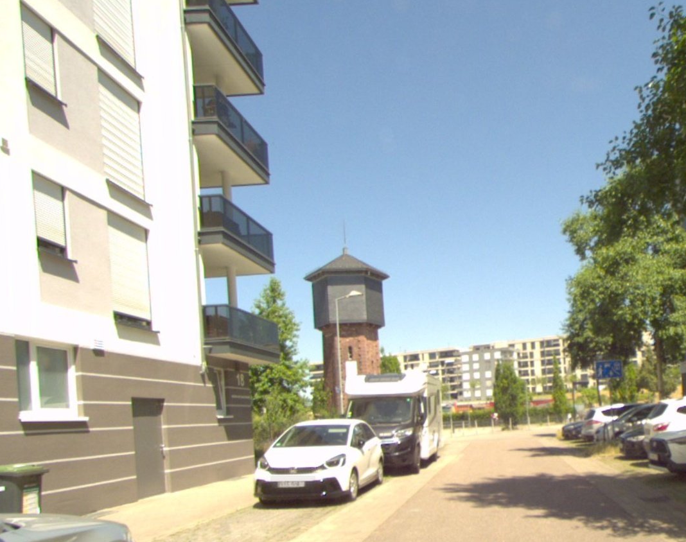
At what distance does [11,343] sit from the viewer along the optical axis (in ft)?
35.5

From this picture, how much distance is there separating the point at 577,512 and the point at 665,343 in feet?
33.5

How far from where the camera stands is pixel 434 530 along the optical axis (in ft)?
25.2

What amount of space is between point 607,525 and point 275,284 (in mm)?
25653

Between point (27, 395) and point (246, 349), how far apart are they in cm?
657

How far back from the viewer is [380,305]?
61969 millimetres

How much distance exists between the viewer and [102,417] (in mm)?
12340

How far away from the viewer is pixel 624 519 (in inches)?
289

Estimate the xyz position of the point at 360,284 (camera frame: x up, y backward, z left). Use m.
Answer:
(-1.35, -60.37, -2.13)

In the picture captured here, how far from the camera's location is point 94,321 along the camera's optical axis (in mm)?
12771

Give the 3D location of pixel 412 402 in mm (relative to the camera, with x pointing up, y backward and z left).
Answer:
(-3438, -15657, -1856)

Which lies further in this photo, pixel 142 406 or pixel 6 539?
pixel 142 406

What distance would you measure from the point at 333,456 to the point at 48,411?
4860 millimetres

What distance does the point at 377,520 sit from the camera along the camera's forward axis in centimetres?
895

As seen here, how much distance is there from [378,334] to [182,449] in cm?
4769

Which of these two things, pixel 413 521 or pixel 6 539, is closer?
pixel 6 539

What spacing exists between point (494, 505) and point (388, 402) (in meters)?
6.40

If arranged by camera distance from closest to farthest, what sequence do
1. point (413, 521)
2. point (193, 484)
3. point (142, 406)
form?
1. point (413, 521)
2. point (142, 406)
3. point (193, 484)

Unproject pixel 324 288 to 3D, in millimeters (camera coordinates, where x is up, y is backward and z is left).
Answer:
(-1801, -62061, 1180)

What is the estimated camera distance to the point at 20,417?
10.8 m

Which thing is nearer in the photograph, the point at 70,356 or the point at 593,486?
the point at 593,486

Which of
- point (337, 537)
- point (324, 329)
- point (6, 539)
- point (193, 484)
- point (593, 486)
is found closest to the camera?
point (6, 539)

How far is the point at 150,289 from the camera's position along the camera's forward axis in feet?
48.2
